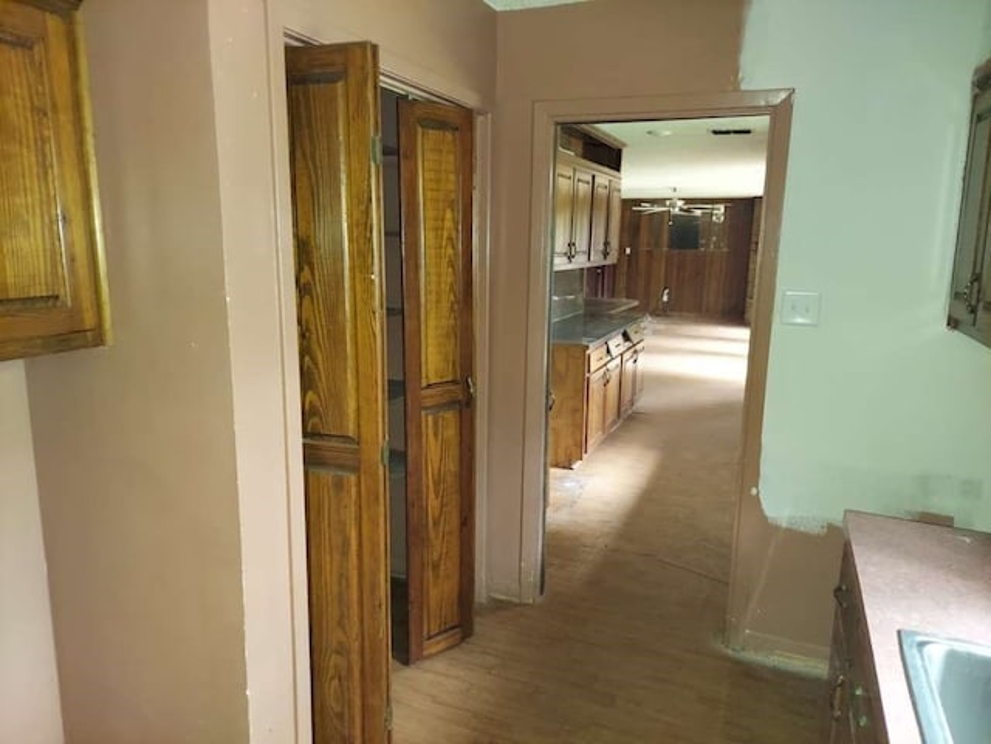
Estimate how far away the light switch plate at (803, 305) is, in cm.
233.2
